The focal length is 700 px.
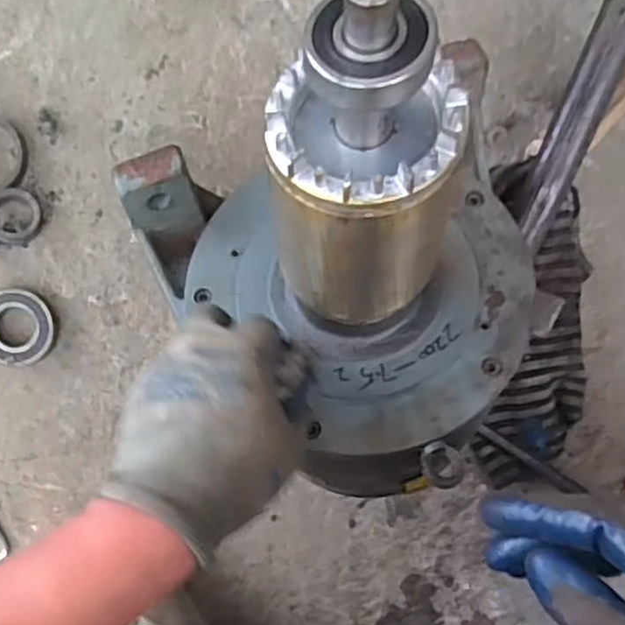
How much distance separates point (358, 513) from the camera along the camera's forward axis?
0.654 metres

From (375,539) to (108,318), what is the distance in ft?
1.070

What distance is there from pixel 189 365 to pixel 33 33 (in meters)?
0.424

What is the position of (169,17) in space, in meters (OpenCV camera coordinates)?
(-0.129, -0.246, 0.647)

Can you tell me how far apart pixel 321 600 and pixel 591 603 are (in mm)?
398

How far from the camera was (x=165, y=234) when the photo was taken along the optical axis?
50.9cm

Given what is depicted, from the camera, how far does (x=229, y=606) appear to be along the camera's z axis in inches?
24.66

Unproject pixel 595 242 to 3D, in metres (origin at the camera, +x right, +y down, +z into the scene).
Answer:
(0.253, -0.054, 0.696)

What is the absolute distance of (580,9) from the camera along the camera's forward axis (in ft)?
2.279

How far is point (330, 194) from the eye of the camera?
12.50 inches

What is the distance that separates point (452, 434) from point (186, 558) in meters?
0.195

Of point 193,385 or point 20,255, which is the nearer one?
point 193,385

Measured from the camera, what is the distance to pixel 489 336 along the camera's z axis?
0.463 m

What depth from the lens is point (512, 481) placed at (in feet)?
2.150

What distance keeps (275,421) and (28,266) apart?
36.9cm

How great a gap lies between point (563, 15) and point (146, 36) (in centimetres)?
36.4

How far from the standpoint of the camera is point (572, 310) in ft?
2.209

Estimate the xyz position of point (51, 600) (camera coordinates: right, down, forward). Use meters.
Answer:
(-0.119, 0.132, 0.291)

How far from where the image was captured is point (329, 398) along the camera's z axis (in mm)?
442
